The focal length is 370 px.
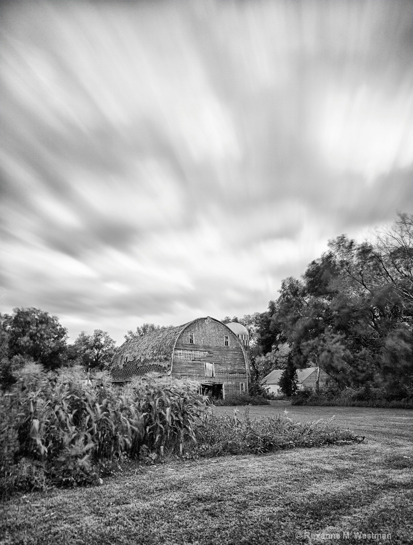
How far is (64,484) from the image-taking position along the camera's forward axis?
494 centimetres

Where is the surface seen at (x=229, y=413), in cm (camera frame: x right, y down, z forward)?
(98, 610, 1600)

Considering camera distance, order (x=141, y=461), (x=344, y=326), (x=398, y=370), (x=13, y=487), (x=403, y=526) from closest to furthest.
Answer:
(x=403, y=526) < (x=13, y=487) < (x=141, y=461) < (x=398, y=370) < (x=344, y=326)

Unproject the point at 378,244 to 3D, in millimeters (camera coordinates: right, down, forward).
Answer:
(11497, -1866, 24641)

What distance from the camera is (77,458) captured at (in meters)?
5.16

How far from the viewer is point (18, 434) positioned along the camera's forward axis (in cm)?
507

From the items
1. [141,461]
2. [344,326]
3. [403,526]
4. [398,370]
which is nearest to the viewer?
[403,526]

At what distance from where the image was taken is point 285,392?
3275 centimetres

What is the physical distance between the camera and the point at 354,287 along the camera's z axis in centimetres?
2578

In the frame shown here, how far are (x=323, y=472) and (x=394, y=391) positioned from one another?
66.3 ft

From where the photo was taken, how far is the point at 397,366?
21.6m

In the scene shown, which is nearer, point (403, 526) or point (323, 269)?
point (403, 526)

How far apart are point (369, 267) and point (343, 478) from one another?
73.1 ft

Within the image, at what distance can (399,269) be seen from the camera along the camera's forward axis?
2405cm

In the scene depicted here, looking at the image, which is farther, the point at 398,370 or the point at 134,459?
the point at 398,370

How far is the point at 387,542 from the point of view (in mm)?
3266

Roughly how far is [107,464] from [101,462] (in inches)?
4.4

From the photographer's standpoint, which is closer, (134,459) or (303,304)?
(134,459)

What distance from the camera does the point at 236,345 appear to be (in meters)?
32.1

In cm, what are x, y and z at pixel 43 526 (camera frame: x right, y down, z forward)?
(-158, 246, 357)

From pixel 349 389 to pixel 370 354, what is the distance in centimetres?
383

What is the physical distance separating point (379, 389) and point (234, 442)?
819 inches

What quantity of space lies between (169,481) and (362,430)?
7738 mm
